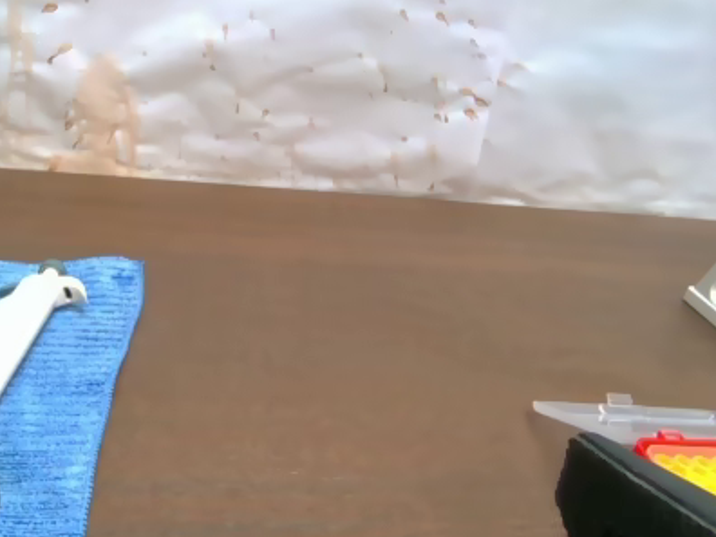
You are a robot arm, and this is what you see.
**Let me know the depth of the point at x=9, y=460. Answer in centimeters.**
around 26.8 centimeters

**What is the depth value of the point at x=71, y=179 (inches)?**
around 21.7 inches

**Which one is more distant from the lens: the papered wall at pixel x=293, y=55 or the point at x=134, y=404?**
the papered wall at pixel x=293, y=55

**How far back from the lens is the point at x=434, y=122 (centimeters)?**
around 62.0 centimeters

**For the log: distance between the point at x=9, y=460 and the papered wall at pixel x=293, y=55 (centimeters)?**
around 43.4 centimeters

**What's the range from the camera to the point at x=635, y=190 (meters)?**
around 0.709 meters

